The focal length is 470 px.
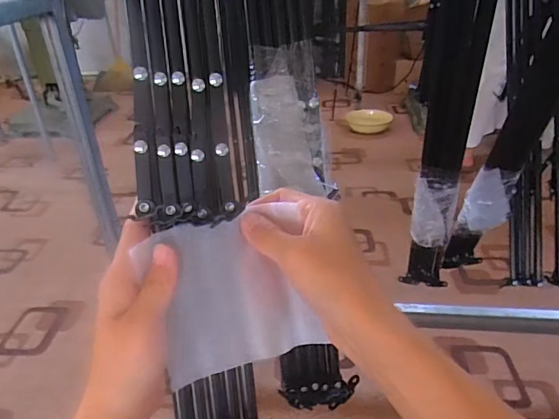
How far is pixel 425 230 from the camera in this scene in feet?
2.123

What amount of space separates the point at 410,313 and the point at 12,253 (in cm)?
144.8

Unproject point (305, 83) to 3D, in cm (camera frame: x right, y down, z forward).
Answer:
(2.0, -9.7, 35.8)

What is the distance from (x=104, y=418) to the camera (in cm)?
25.3

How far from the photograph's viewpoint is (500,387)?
1117 mm

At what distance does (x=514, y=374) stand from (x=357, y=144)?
1444mm

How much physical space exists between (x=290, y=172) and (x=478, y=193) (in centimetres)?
39.7

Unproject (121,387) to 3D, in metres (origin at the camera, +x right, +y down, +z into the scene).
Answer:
(-0.086, 0.097, 0.255)

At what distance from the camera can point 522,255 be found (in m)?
0.753

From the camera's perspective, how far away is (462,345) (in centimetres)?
122.1

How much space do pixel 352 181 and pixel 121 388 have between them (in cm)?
195.7

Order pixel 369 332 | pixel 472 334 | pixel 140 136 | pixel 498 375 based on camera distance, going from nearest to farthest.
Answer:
1. pixel 369 332
2. pixel 140 136
3. pixel 498 375
4. pixel 472 334

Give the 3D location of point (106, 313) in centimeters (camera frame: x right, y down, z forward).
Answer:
(-9.7, 5.8, 26.1)

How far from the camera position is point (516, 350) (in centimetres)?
118.0

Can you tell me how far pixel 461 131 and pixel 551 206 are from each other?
0.317 meters

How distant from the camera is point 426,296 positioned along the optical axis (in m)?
1.386

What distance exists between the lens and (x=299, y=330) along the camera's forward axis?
0.319 metres

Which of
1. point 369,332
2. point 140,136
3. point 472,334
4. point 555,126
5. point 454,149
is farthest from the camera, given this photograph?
point 472,334

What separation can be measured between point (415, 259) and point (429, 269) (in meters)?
0.028

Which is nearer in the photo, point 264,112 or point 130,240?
point 130,240

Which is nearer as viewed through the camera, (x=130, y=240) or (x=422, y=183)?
(x=130, y=240)

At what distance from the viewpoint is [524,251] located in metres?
0.754

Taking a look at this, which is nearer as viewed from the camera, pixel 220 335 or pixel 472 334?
pixel 220 335
